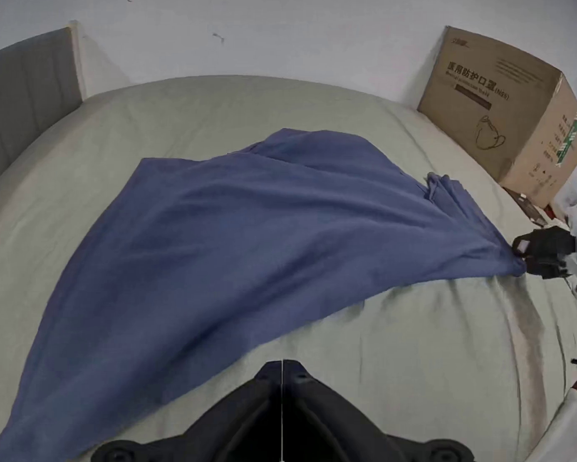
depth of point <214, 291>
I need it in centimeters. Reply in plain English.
About 17.9 cm.
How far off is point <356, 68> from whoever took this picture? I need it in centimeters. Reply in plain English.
Its depth is about 83.5 cm.
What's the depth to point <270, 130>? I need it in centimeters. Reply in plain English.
About 41.5 cm from the camera.
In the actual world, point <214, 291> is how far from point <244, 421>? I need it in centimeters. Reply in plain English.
They're about 13.0 cm apart.
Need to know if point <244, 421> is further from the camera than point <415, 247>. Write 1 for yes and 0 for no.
0
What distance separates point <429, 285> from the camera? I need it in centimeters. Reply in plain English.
Maybe 22.7 cm.
